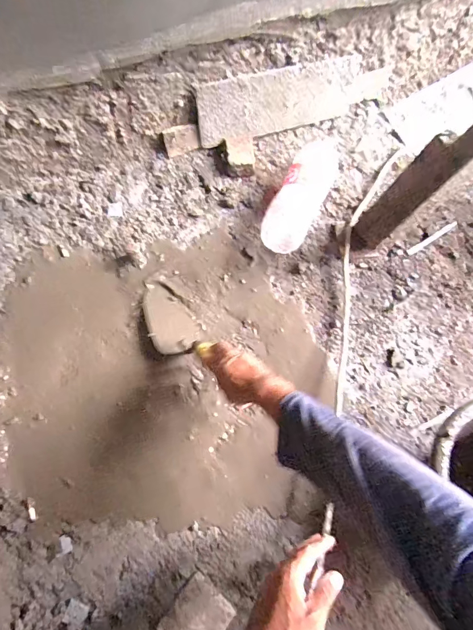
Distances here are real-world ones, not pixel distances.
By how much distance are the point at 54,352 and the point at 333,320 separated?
0.533m

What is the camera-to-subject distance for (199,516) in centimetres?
61.3

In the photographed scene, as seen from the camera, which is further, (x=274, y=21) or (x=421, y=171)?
(x=274, y=21)

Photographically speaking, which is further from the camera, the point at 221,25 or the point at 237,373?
the point at 221,25

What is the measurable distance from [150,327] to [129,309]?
0.066 metres

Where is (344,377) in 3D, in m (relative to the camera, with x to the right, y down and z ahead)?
(0.197, 0.113, 0.703)

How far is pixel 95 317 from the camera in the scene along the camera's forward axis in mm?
753

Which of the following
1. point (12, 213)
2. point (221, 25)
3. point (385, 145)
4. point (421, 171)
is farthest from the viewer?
point (385, 145)

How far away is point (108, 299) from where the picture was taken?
764 millimetres

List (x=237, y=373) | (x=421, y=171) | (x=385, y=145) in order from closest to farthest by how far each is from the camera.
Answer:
(x=237, y=373) < (x=421, y=171) < (x=385, y=145)

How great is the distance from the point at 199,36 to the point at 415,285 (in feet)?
2.055

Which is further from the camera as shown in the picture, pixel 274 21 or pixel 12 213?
pixel 12 213

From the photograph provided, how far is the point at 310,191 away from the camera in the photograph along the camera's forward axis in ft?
2.803

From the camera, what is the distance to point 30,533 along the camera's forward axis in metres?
0.590

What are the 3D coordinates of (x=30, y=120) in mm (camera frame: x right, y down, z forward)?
(-376, -355, 706)

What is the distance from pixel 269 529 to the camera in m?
0.608

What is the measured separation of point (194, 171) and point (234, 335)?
419 millimetres

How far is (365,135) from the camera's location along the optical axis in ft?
3.164

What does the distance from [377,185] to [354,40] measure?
0.323 meters

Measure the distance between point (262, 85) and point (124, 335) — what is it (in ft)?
2.003

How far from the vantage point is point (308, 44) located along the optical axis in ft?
2.697

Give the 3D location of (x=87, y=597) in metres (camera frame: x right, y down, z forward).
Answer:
(-0.219, 0.415, 0.569)

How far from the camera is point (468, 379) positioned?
0.720 metres
